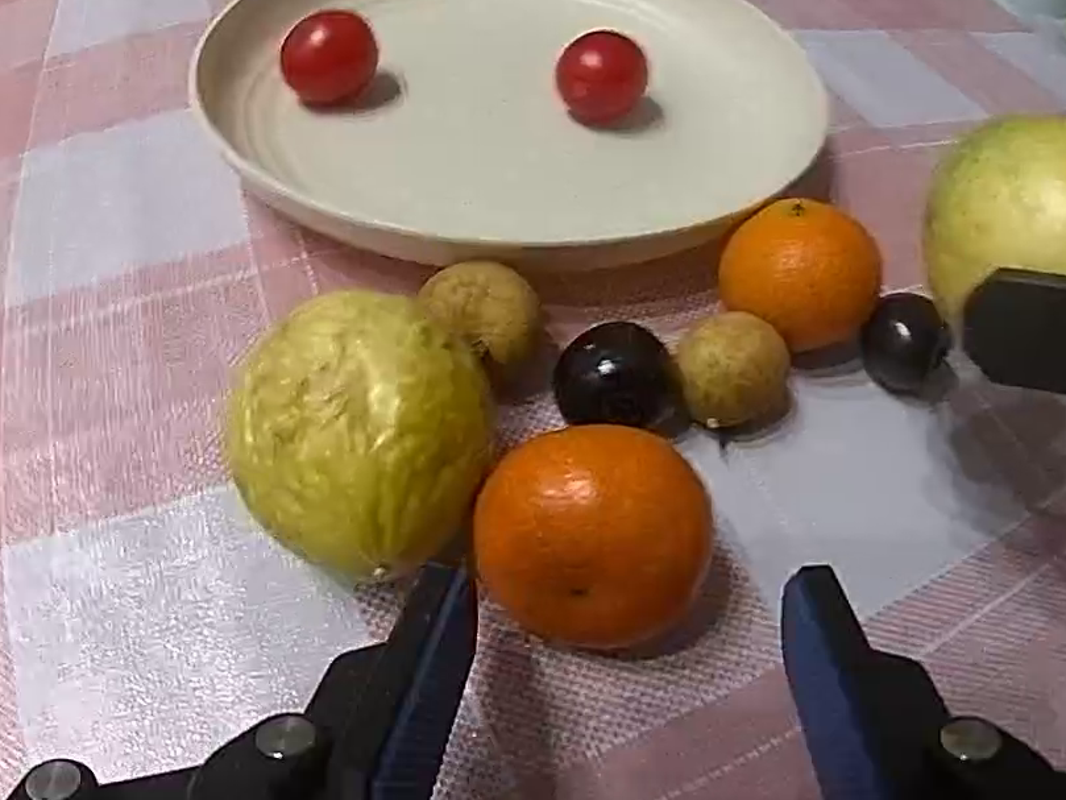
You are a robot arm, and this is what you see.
Suppose you list the objects from nearest to farthest relative to the camera. Is the red tomato at (330,53) listed later than the round orange at (593,523)?
yes
Which side of the round orange at (593,523), right or left, should a spoon go if it must sit between the round orange at (593,523) and the red tomato at (330,53) in the picture?
left
If the true camera distance of the round orange at (593,523) were mistakenly recorded as the distance of the red tomato at (330,53), would the recorded value for the red tomato at (330,53) be too low or too high?
too low
If someone who confuses left with right were asked to point at the object on the left here, which would they point at, the red tomato at (330,53) or the round orange at (593,523)?
the round orange
